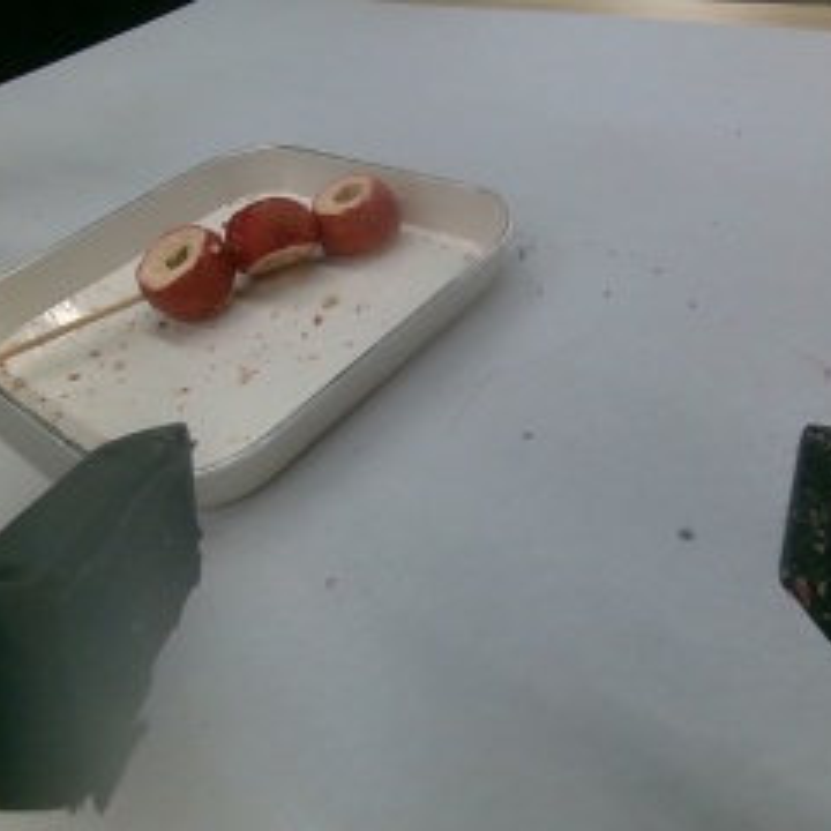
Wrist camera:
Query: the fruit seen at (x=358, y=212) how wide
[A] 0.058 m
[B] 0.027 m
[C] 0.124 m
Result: B
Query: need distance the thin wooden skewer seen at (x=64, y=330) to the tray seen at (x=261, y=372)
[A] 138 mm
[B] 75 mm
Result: B
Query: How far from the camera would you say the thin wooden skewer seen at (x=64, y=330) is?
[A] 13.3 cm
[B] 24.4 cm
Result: B
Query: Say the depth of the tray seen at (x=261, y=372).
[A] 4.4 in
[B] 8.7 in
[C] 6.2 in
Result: B
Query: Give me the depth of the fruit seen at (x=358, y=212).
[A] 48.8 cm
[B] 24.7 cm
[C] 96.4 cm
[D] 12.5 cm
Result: B
